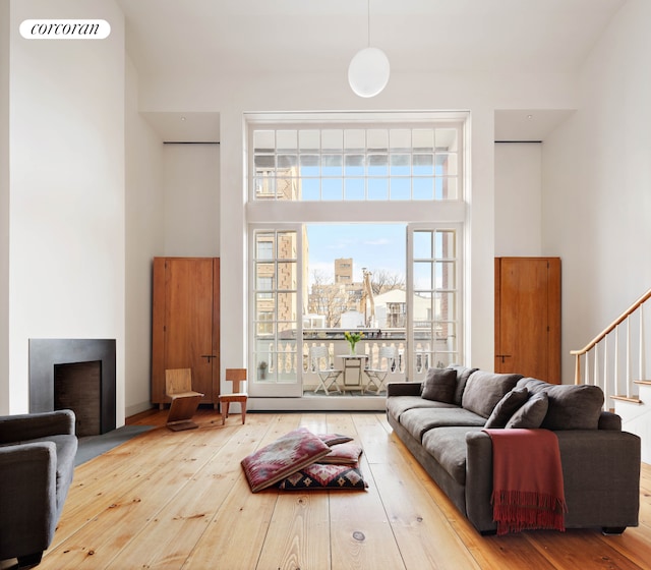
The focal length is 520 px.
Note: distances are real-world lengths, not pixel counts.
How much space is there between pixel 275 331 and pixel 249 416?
122 centimetres

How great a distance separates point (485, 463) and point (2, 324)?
12.1 ft

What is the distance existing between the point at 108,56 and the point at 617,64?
6.01 meters

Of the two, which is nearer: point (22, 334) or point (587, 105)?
point (22, 334)

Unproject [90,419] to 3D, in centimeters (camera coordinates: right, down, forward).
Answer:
(-262, 150, 577)

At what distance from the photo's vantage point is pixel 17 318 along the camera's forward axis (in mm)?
4188

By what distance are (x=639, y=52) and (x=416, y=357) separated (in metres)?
4.54

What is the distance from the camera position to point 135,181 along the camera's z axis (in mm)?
7102

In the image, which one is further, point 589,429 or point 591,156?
point 591,156

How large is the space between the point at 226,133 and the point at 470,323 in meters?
4.22

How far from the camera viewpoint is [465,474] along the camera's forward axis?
314 centimetres

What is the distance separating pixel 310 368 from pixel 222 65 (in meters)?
4.95

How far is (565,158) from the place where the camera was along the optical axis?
24.4 feet

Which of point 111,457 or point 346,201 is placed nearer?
point 111,457

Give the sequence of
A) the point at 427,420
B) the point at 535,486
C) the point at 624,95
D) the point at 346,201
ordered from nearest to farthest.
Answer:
the point at 535,486 → the point at 427,420 → the point at 624,95 → the point at 346,201

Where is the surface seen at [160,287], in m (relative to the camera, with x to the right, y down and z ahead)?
(-2.39, 0.04, 7.50)

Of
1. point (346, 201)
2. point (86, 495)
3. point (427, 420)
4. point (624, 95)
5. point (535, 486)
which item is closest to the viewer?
point (535, 486)

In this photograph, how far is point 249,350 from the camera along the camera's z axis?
7.32 metres

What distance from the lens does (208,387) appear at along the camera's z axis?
24.5 feet

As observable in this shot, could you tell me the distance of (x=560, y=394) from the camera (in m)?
3.28

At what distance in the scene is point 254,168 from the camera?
7488 millimetres

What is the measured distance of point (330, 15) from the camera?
21.2 ft

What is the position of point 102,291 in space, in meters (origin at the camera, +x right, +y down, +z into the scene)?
(-2.43, 0.07, 5.65)
